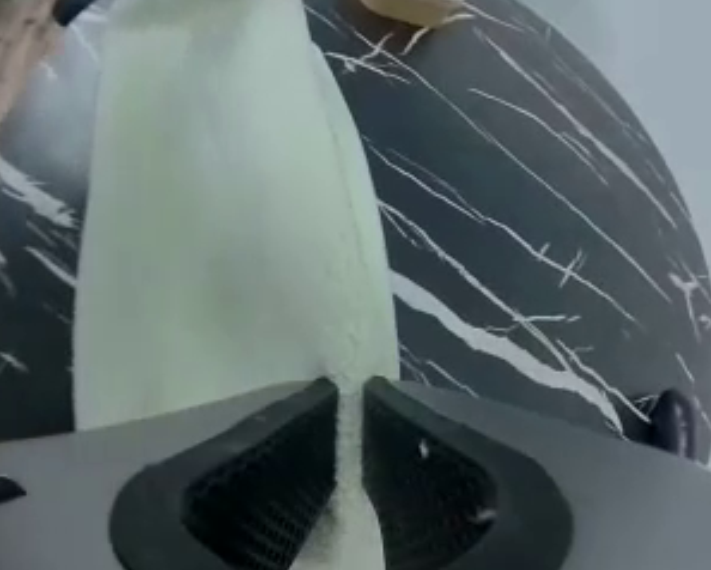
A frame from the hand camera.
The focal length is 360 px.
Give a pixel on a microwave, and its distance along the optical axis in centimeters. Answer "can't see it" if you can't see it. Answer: can't see it
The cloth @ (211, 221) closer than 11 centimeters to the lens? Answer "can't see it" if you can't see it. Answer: no
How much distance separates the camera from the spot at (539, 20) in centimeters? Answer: about 44.9 centimeters
